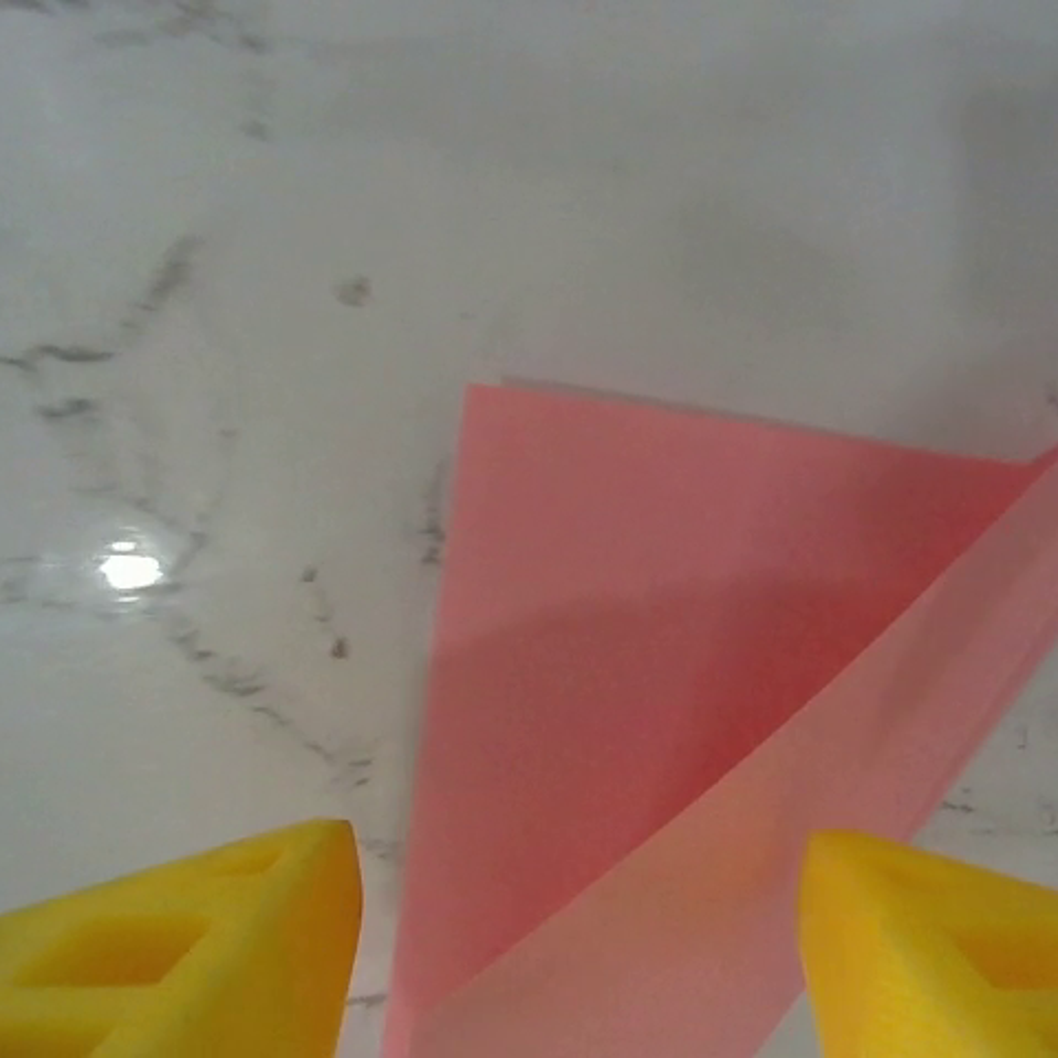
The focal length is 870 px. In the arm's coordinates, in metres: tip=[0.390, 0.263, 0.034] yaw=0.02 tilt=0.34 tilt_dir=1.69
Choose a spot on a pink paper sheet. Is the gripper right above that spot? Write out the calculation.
Pink paper sheet: pixel (726, 638)
Going straight down, the gripper lands at: (588, 800)
Gap right in the picture ≈ 0.016 m
Gap up in the picture ≈ 0.022 m
Picture right, in the arm's axes = (cos(yaw), sin(yaw)) = (cos(0.02), sin(0.02)) = (1.000, 0.020)
Picture up, in the arm's axes = (-sin(yaw), cos(yaw)) = (-0.020, 1.000)
Move = gap right * picture right + gap up * picture up = 0.016 * (1.000, 0.020) + 0.022 * (-0.020, 1.000) = (0.016, 0.022) m
Target = tip + move = (0.390, 0.263) + (0.016, 0.022) = (0.406, 0.285) m
Distance to move = sqrt(0.016^2 + 0.022^2) = 0.027 m
Lined up (within 0.02 m)? 0.027 >= 0.02, so no
